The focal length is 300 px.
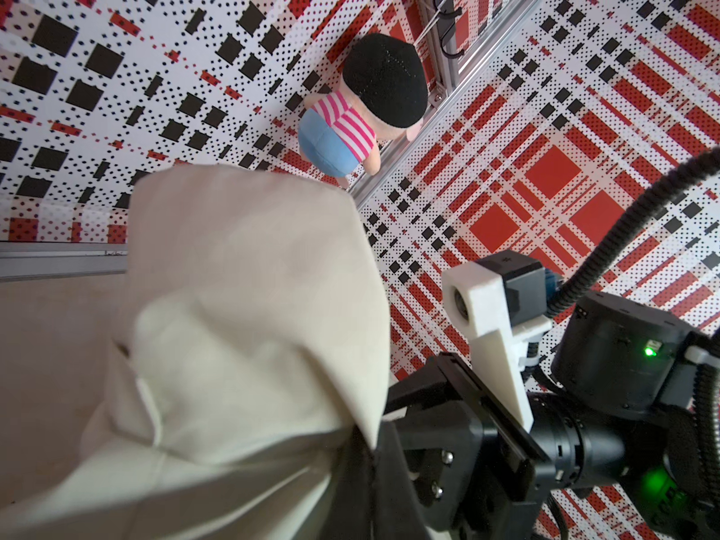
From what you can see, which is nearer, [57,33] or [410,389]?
[410,389]

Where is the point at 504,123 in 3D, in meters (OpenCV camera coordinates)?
(0.287, -0.273, 0.588)

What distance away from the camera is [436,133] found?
0.636m

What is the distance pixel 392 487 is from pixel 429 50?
575 millimetres

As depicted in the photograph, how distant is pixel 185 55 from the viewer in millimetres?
282

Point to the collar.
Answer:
[253, 290]

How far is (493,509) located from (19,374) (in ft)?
0.972

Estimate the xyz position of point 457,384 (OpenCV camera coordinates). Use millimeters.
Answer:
(60, 65, 184)

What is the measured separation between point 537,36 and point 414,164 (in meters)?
0.314

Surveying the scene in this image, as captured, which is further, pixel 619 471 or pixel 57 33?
pixel 57 33

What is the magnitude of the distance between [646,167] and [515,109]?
0.244 m

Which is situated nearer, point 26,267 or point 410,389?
point 410,389

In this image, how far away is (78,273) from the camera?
0.319m

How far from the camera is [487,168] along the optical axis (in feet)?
1.980

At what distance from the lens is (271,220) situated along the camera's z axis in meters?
0.080

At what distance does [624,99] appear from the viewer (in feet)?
1.698

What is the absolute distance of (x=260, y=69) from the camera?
13.29 inches

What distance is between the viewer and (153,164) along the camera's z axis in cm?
34.9
